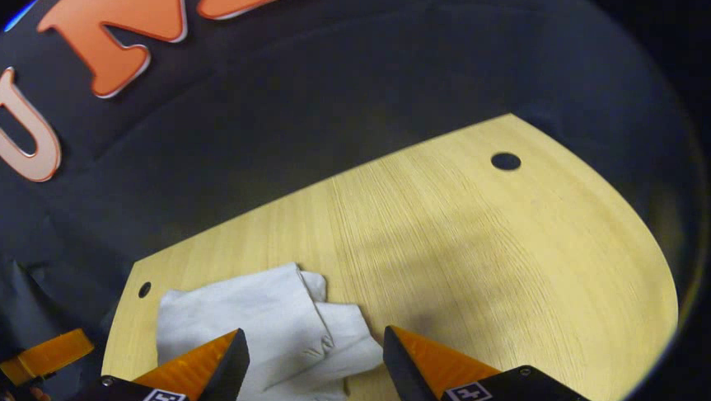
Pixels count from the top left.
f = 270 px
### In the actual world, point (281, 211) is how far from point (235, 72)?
Approx. 32.9 cm.

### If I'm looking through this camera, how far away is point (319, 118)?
Approx. 44.3 cm.

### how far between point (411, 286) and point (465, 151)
Approx. 34.2 cm.

